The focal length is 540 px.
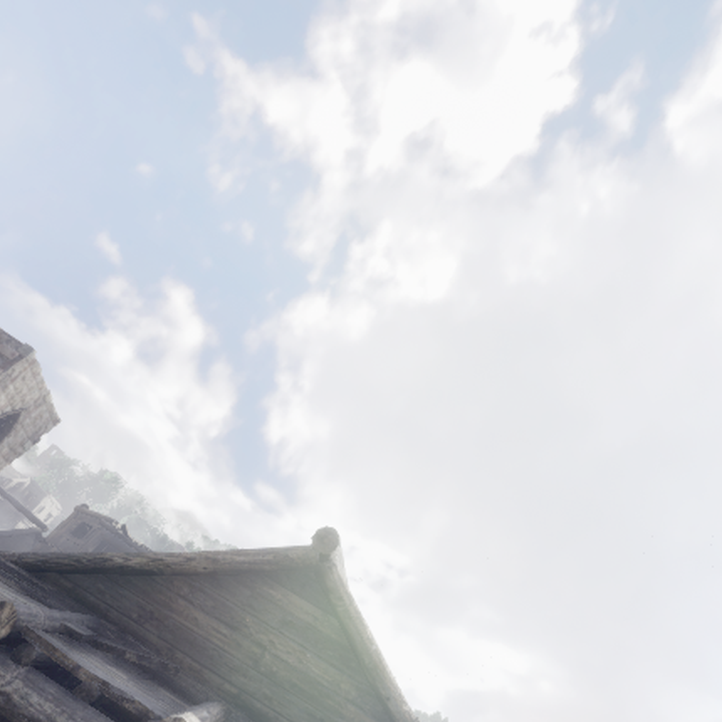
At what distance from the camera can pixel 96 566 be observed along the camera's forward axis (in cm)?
812

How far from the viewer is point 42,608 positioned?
6331 mm

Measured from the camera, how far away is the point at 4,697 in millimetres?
5132

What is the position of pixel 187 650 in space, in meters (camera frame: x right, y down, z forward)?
(-2.55, 4.32, 7.59)

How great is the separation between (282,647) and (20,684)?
3.46 m

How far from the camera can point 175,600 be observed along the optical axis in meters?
7.98

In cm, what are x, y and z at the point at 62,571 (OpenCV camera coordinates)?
(-453, 329, 813)

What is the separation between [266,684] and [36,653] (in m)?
3.18

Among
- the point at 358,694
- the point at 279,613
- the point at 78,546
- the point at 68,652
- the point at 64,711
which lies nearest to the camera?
the point at 64,711

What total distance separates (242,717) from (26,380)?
1914 centimetres

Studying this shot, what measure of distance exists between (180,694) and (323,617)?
220cm

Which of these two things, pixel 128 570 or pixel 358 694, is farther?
pixel 128 570

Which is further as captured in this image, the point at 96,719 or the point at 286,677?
the point at 286,677

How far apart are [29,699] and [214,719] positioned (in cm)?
209

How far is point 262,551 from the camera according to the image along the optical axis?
27.2ft

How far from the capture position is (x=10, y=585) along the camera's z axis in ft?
25.0

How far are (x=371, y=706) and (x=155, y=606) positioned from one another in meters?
3.57

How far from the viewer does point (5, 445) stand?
23219 millimetres

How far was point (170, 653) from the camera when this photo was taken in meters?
7.56

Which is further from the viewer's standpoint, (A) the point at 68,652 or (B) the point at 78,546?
(B) the point at 78,546

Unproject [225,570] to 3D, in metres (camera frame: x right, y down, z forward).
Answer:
(-2.10, 3.33, 8.16)

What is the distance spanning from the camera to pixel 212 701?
273 inches

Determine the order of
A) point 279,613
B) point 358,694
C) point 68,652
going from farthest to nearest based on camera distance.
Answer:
point 279,613 → point 358,694 → point 68,652
